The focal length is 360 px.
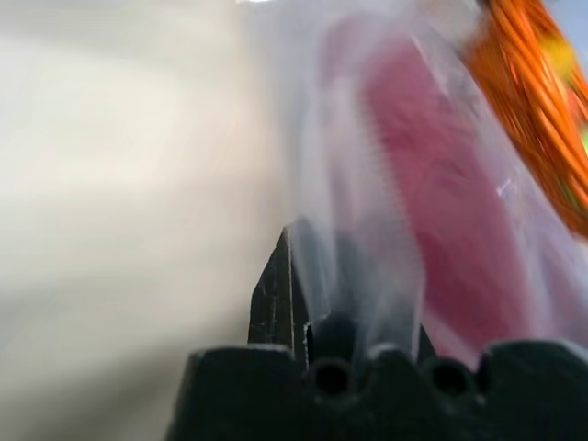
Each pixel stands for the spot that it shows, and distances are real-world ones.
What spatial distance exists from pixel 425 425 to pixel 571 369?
2.4 centimetres

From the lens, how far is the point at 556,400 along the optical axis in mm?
49

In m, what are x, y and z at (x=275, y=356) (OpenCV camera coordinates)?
(-0.003, 0.021, 0.057)

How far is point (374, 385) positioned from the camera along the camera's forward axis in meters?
0.05

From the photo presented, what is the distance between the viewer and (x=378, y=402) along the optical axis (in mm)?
50

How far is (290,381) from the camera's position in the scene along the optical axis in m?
0.05

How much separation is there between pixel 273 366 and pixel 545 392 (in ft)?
0.13

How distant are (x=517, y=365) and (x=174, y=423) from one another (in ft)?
0.17

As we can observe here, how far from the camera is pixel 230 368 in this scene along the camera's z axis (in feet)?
0.18

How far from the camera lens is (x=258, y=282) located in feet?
0.27

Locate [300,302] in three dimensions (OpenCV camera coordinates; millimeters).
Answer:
(2, 17, 75)

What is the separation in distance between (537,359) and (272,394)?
0.131ft

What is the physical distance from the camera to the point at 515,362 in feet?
0.18

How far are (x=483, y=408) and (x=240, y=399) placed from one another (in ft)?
0.11

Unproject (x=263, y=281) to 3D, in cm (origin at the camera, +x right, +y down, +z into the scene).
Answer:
(-0.6, 1.4, 8.2)

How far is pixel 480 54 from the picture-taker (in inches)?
10.85

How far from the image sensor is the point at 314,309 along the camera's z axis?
7.4 centimetres
